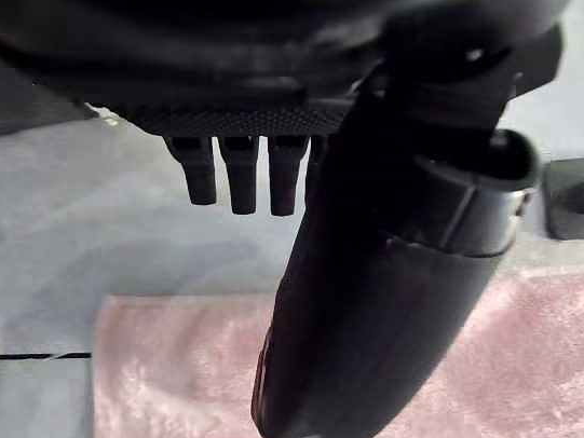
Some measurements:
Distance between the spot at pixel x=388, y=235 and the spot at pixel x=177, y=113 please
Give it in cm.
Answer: 5.3
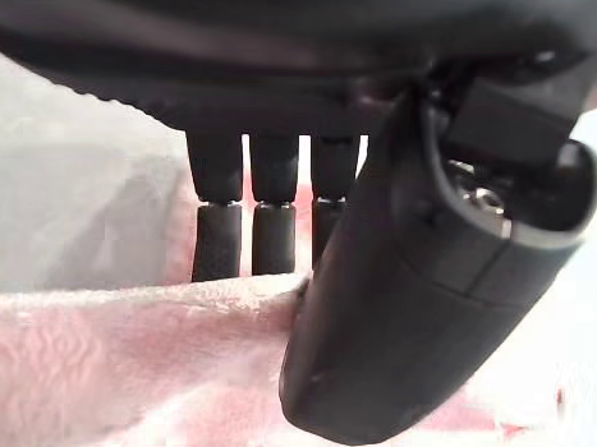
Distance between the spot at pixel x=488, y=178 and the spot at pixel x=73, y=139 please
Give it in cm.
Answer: 28.4
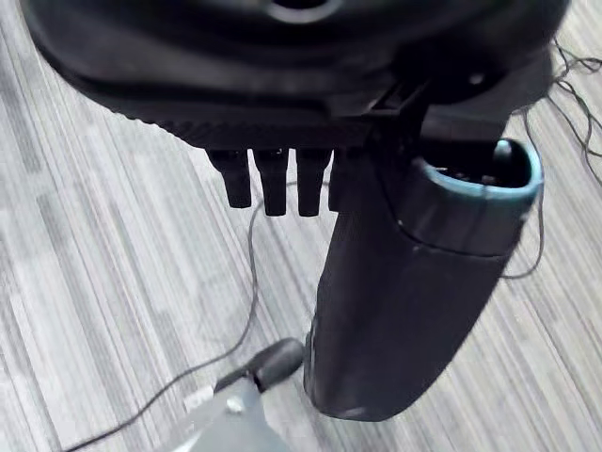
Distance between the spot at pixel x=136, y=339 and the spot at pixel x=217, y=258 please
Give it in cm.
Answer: 24.6
